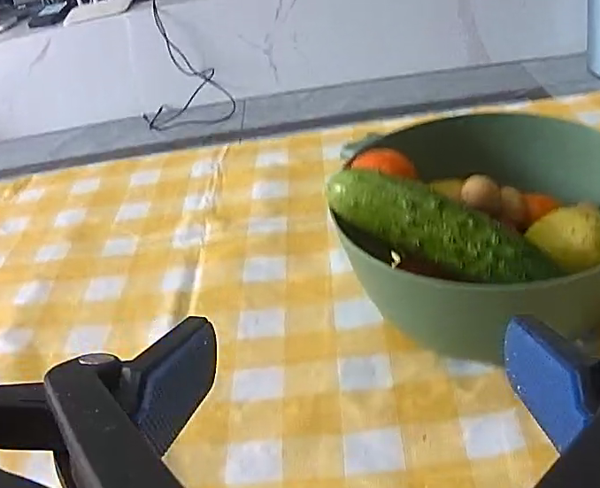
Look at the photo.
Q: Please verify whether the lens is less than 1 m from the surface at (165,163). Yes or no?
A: Yes
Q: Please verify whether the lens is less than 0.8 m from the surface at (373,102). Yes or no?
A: No
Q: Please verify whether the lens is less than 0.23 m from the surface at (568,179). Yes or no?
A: No
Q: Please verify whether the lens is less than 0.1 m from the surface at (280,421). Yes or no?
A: No
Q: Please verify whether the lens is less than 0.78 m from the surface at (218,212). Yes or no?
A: Yes
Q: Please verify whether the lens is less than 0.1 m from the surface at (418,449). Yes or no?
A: No
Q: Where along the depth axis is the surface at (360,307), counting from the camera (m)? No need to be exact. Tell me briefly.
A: Close to 0.42 m.
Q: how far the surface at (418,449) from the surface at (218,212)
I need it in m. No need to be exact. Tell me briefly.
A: Around 0.29 m.
